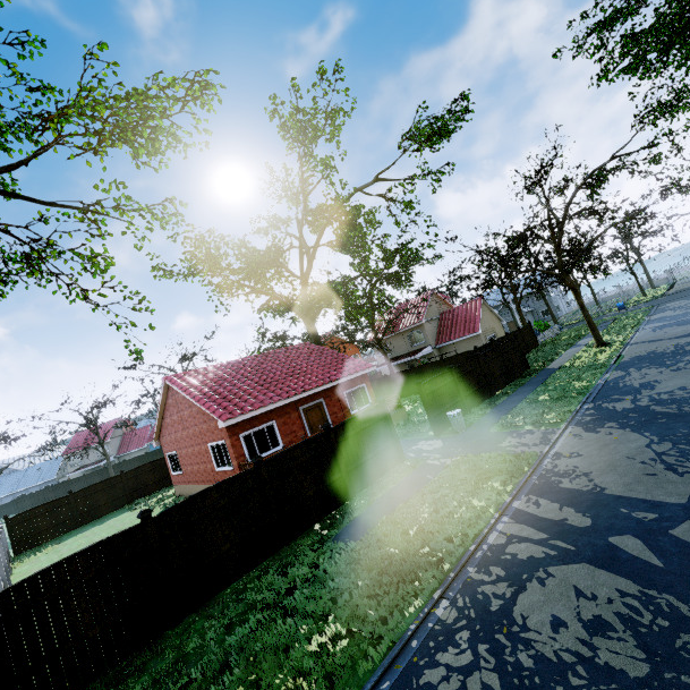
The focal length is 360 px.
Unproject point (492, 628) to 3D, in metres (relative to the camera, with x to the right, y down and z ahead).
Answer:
(2.16, 4.15, 5.40)

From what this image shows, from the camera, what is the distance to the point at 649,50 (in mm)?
29304

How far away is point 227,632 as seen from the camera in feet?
23.5

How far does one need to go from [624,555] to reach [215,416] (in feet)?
47.7

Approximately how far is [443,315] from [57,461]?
71252mm

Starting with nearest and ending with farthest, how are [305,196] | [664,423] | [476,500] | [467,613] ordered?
[467,613] < [476,500] < [664,423] < [305,196]

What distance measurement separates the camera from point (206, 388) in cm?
1882

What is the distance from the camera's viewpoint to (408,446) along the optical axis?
1592 centimetres

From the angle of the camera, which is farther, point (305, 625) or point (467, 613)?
point (305, 625)

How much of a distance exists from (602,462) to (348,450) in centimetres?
720

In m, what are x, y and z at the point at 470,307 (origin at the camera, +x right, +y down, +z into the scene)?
(13.49, -4.04, 39.09)

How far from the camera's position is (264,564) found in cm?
953

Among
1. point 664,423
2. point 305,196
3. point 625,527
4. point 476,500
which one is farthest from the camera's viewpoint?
point 305,196

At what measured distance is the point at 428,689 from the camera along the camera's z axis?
15.7 ft

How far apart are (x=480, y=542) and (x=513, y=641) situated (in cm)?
261

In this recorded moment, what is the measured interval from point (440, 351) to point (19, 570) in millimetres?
36276

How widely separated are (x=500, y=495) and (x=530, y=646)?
15.1 feet

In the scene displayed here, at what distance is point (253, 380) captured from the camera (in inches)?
787

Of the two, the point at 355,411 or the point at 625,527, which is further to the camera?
the point at 355,411

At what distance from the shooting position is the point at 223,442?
16.9 meters

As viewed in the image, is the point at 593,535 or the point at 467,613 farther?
the point at 593,535

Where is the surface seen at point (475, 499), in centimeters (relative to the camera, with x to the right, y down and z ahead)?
(330, 391, 930)

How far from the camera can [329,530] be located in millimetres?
10384
